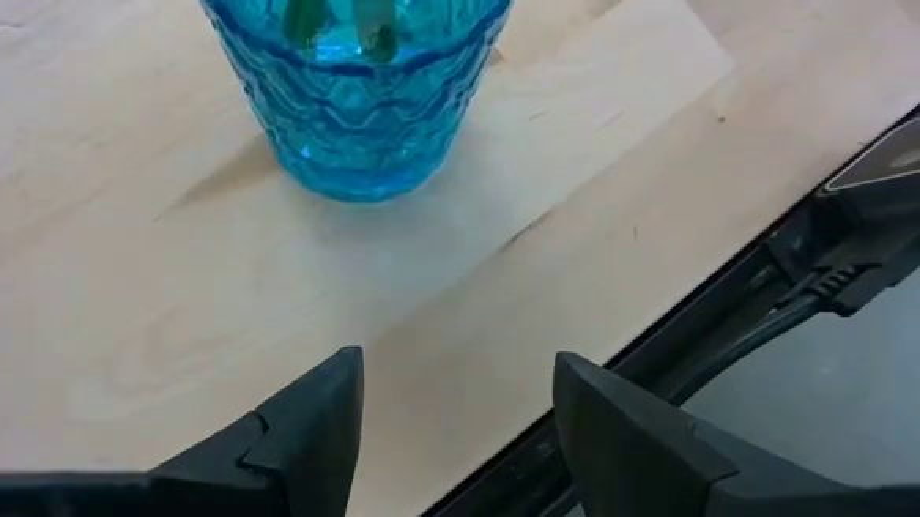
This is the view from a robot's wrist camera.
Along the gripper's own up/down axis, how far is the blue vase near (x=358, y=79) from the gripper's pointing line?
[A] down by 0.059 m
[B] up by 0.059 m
B
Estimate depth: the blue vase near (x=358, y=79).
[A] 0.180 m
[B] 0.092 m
B
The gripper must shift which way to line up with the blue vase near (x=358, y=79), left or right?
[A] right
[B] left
B
